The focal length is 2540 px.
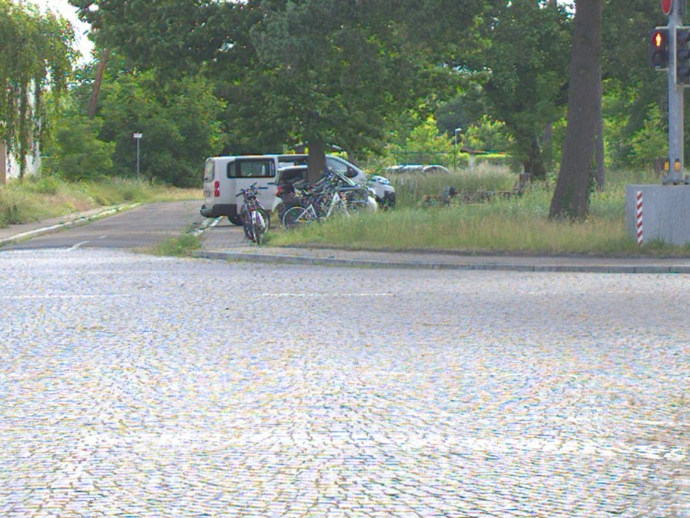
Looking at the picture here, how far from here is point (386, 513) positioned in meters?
11.2

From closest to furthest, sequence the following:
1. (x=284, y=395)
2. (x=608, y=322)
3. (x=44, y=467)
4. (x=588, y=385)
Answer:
(x=44, y=467)
(x=284, y=395)
(x=588, y=385)
(x=608, y=322)

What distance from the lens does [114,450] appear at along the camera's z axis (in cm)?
1343

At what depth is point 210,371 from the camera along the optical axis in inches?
725

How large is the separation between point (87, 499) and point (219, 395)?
5019 millimetres

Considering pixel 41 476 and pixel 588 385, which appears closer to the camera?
pixel 41 476

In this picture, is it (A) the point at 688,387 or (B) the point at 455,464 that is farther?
(A) the point at 688,387

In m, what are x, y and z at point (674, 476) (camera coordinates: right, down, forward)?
(1.68, 1.10, 13.01)

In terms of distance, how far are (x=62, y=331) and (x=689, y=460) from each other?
10.3m

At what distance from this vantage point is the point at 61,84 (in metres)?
71.5

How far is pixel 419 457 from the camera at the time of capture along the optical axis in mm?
13334

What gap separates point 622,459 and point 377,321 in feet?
35.1

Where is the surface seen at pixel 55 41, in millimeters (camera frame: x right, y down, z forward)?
(-7820, -5849, 68427)

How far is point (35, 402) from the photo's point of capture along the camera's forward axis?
53.5 ft

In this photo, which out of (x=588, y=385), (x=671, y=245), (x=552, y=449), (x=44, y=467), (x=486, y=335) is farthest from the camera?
(x=671, y=245)

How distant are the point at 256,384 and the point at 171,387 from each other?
60 centimetres

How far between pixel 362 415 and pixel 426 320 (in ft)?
30.3

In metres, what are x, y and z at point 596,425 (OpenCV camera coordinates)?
(1.49, 0.98, 15.08)

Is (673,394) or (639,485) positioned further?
(673,394)

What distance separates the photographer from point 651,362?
19.4 m

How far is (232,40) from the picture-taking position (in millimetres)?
59100

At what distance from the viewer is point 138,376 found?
59.5 feet

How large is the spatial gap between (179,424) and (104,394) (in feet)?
6.92
